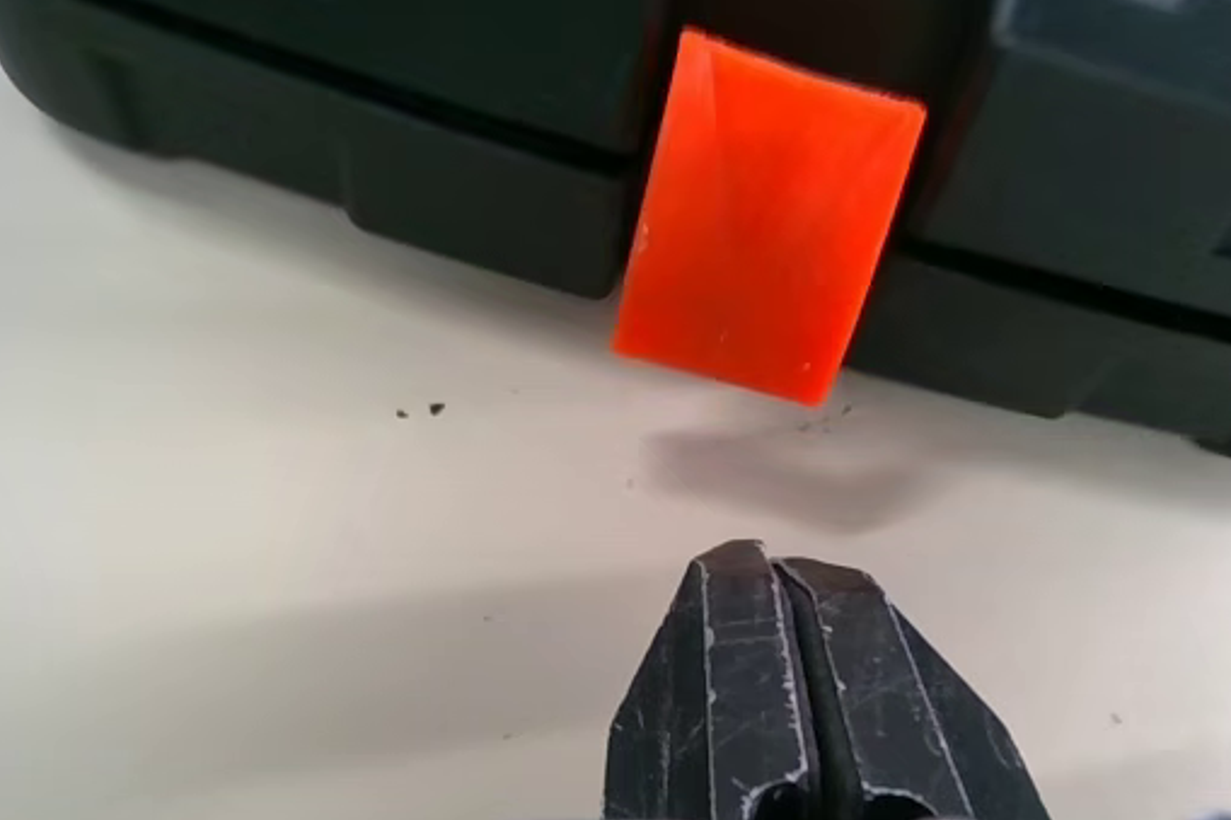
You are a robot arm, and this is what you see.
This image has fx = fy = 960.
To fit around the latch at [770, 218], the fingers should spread 2.9 centimetres.
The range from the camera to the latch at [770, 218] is 11.3 centimetres.
